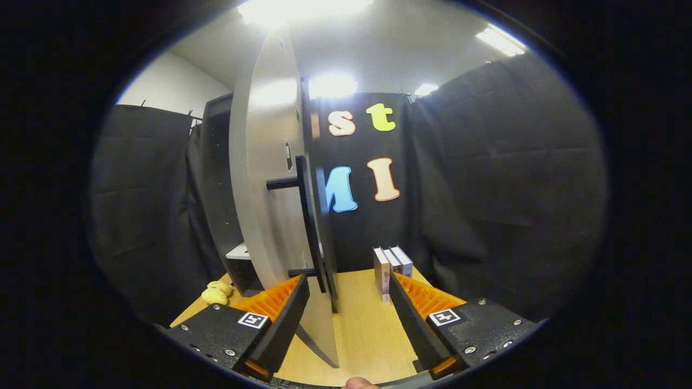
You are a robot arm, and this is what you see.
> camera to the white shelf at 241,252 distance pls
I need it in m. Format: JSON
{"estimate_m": 0.516}
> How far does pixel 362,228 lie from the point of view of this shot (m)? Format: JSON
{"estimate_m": 1.066}
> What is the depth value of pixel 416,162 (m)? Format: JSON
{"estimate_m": 1.077}
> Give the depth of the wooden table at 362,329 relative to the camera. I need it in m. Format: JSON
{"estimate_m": 0.452}
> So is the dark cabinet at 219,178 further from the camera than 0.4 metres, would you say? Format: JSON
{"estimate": true}
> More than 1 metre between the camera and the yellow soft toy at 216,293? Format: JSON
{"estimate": false}
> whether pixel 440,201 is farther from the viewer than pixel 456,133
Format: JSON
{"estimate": true}
